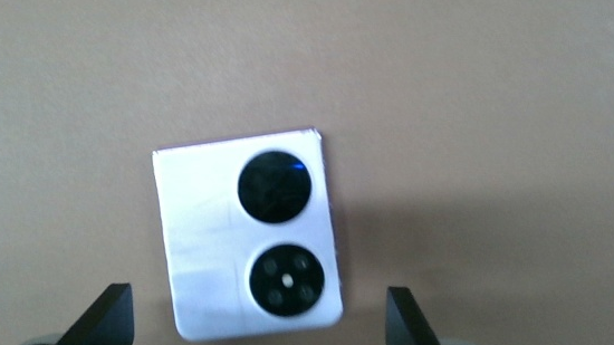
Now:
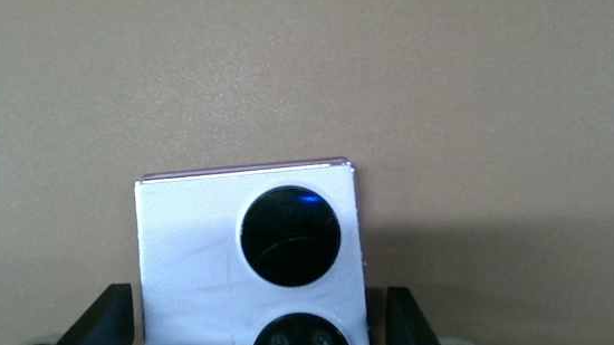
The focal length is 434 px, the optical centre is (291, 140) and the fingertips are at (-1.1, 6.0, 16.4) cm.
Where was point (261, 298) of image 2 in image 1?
[255, 234]
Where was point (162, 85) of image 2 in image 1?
[167, 76]
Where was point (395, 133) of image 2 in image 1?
[352, 106]
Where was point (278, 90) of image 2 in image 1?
[260, 77]
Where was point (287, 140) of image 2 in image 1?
[269, 115]
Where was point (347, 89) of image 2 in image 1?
[314, 73]
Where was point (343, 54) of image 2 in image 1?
[310, 46]
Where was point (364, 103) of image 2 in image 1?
[327, 83]
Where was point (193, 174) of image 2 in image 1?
[198, 144]
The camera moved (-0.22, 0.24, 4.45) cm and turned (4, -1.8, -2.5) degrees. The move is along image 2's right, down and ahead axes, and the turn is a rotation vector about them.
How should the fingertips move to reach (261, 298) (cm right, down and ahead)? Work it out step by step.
In image 1: (255, 234)
Lens distortion: small
With the camera's turn undone = (255, 234) rotated by (-4, 1.8, 2.5) degrees = (263, 265)
Shift in y = 265 − 298 = -33 px
Pixels from centre = 265 − 140 = 125 px
Depth = (focal length × move down − pixels from centre × move ahead) ÷ shift = (434 × 0.24 − 125 × 4.45) ÷ (-33) = (104.16 − 556.25) ÷ (-33) = -452.09 ÷ (-33) = 13.7 cm
Right of the camera = (x − centre x) × depth ÷ focal length = (261 − 291) × 13.7 ÷ 434 = -0.9 cm
Down from the camera = (y − centre y) × depth ÷ focal length = (298 − 140) × 13.7 ÷ 434 = 5.0 cm
Offset = (right, down, depth) − fingertips = (-0.9, 5.0, 13.7) − (-1.1, 6.0, 16.4) = (0.2, -1.0, -2.7) cm
Would the fingertips close on that exact spot? maybe
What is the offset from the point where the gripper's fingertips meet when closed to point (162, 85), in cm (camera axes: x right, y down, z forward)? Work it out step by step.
In image 1: (167, 76)
Lens distortion: small
With the camera's turn undone = (167, 76) rotated by (-4, 1.8, 2.5) degrees = (185, 102)
Shift in x = 185 − 162 = 23 px
Pixels from centre = 185 − 291 = -106 px
Depth = (focal length × move right − pixels from centre × move ahead) ÷ shift = (434 × (-0.22) − (-106) × 4.45) ÷ 23 = (-95.48 − (-471.7)) ÷ 23 = 376.22 ÷ 23 = 16.4 cm
Right of the camera = (x − centre x) × depth ÷ focal length = (162 − 291) × 16.4 ÷ 434 = -4.9 cm
Down from the camera = (y − centre y) × depth ÷ focal length = (85 − 140) × 16.4 ÷ 434 = -2.1 cm
Offset = (right, down, depth) − fingertips = (-4.9, -2.1, 16.4) − (-1.1, 6.0, 16.4) = (-3.8, -8.1, 0.0) cm
Would the fingertips close on that exact spot? no
